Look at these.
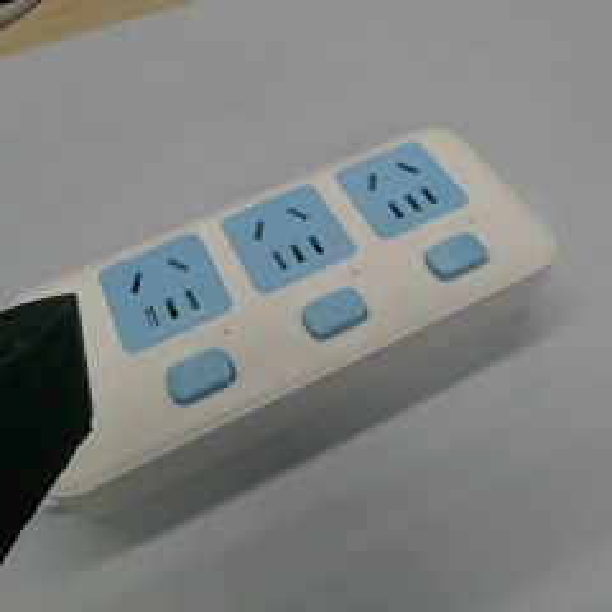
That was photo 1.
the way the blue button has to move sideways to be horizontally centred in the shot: right.
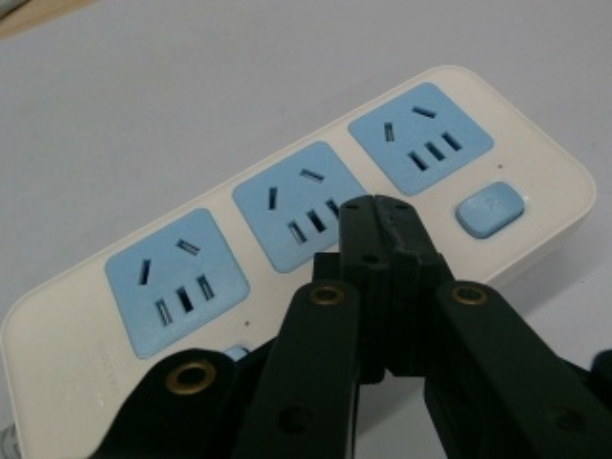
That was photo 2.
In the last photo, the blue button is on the right.
